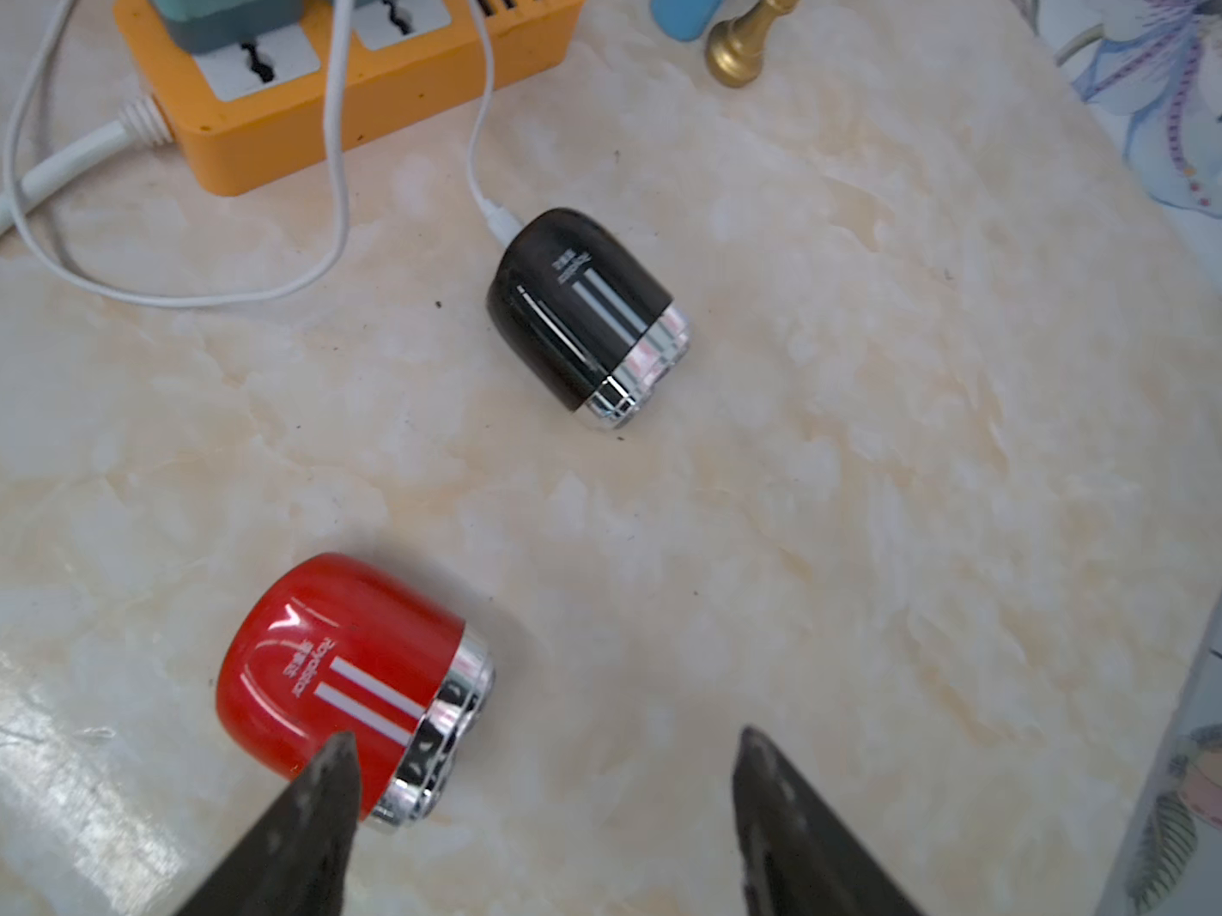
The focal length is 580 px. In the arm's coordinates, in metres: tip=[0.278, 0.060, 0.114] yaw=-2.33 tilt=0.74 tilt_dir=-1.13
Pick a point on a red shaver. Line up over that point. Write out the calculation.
Red shaver: at (348, 671)
Spot straight below the gripper: (467, 691)
Gap right in the picture ≈ -0.032 m
Gap up in the picture ≈ 0.007 m
Picture right, in the arm's axes = (cos(yaw), sin(yaw)) = (cos(-2.33), sin(-2.33)) = (-0.688, -0.725)
Picture up, in the arm's axes = (-sin(yaw), cos(yaw)) = (0.725, -0.688)
Move = gap right × picture right + gap up × picture up = -0.032 × (-0.688, -0.725) + 0.007 × (0.725, -0.688) = (0.027, 0.018) m
New position = tip + move = (0.278, 0.060) + (0.027, 0.018) = (0.305, 0.078) m
Distance to move = √(0.027² + 0.018²) = 0.032 m
Lined up before the move (within 0.02 m)? 0.032 ≥ 0.02, so no
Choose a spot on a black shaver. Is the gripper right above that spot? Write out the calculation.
Black shaver: at (575, 308)
Spot straight below the gripper: (467, 691)
Gap right in the picture ≈ 0.032 m
Gap up in the picture ≈ 0.113 m
Picture right, in the arm's axes = (cos(yaw), sin(yaw)) = (cos(-2.33), sin(-2.33)) = (-0.688, -0.725)
Picture up, in the arm's axes = (-sin(yaw), cos(yaw)) = (0.725, -0.688)
Move = gap right × picture right + gap up × picture up = 0.032 × (-0.688, -0.725) + 0.113 × (0.725, -0.688) = (0.060, -0.101) m
New position = tip + move = (0.278, 0.060) + (0.060, -0.101) = (0.338, -0.041) m
Distance to move = √(0.060² + (-0.101)²) = 0.117 m
Lined up (within 0.02 m)? 0.117 ≥ 0.02, so no
